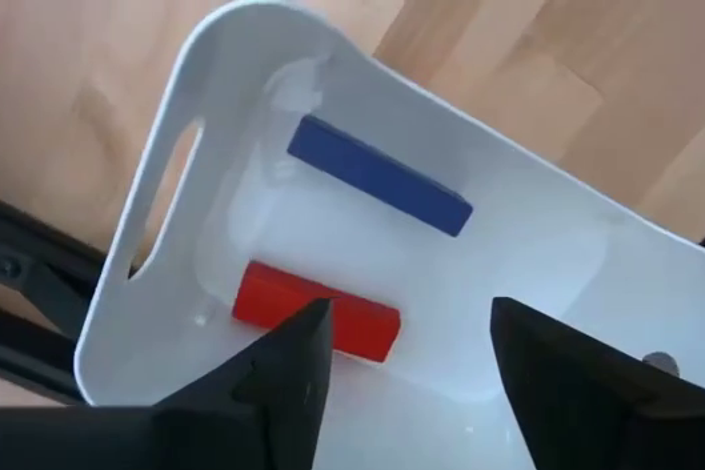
Question: Wiping the photo from its right edge toward its left edge, which gets reached sooner, the blue bar located at 379,173 or the red bar located at 272,294?
1. the blue bar
2. the red bar
Answer: 1

Question: When pixel columns are numbered from the left, which object has the smaller column index, the red bar located at 272,294 or the blue bar located at 379,173?
1. the blue bar
2. the red bar
Answer: 2

Question: Which half of the picture (right or left) would you mask so that the part of the white tray located at 565,280 disappears?
1. left
2. right
Answer: 2

Question: If each object's y is its pixel distance from the top edge of the image, which is farther from zero, the red bar located at 272,294 or the blue bar located at 379,173?
1. the blue bar
2. the red bar
Answer: 2

